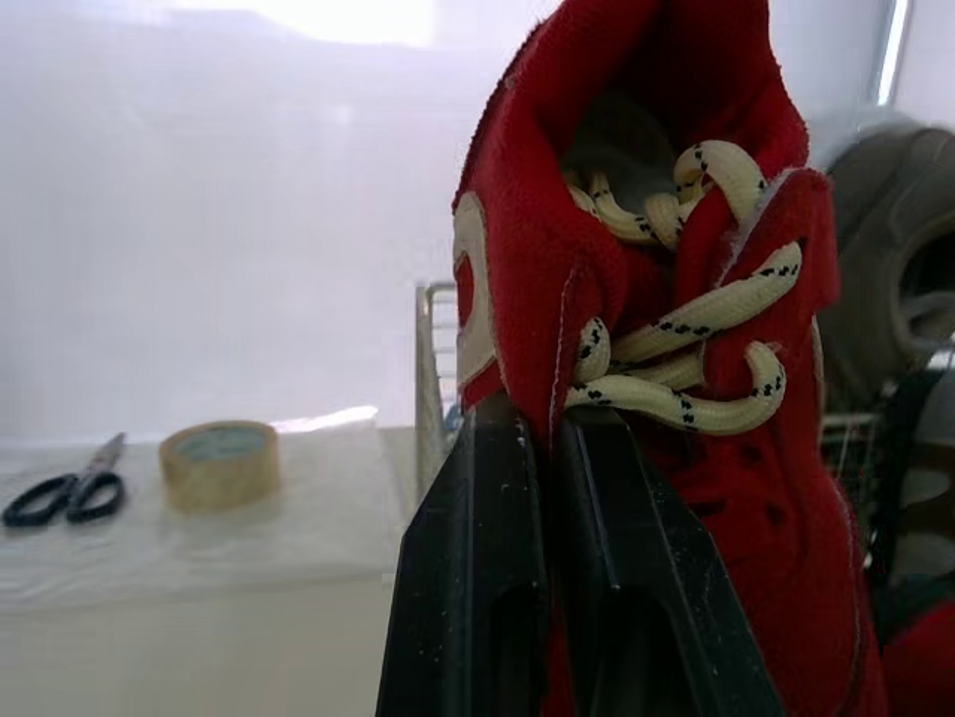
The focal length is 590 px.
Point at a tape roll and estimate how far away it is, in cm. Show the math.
Location: (221, 462)
Opposite edges: (161, 472), (278, 461)
Size in pixels = sqrt((278 - 161)^2 + (472 - 461)^2) = 118 px
Physical size ≈ 10.0 cm
Distance = focal length * physical size / size in pixels = 590 * 10.0 / 118 = 50.0 cm
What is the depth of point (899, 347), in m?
0.228
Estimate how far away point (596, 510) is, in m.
0.066
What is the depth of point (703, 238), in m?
0.095
